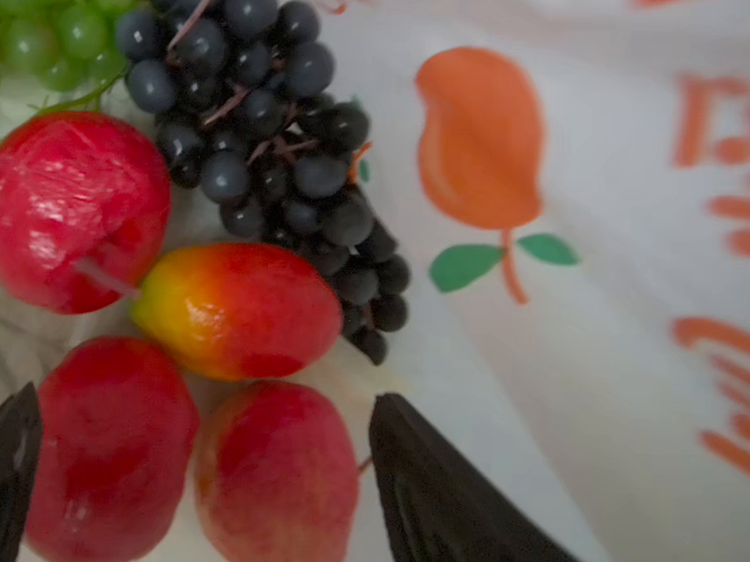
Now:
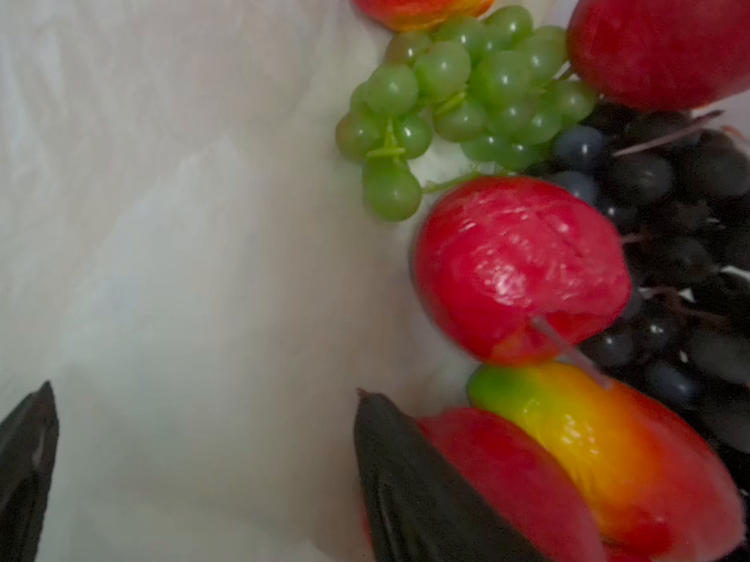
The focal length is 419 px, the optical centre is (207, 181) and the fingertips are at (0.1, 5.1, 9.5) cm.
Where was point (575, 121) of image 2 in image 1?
[131, 8]
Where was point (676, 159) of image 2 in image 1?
[219, 13]
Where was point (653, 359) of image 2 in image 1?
[287, 201]
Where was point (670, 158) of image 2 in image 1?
[214, 14]
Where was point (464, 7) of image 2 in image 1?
out of view
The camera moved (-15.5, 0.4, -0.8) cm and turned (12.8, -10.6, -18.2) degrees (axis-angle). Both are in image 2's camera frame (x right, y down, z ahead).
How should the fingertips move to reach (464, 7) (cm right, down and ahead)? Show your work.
Same point in image 1: out of view, so can't triangulate
Estimated depth ≈ 16.9 cm
Right of the camera ≈ 10.4 cm
Down from the camera ≈ -6.6 cm
Offset = (right, down, depth) - fingertips = (10.4, -6.6, 16.9) - (0.1, 5.1, 9.5) = (10.3, -11.7, 7.4) cm
Between the fingers? no
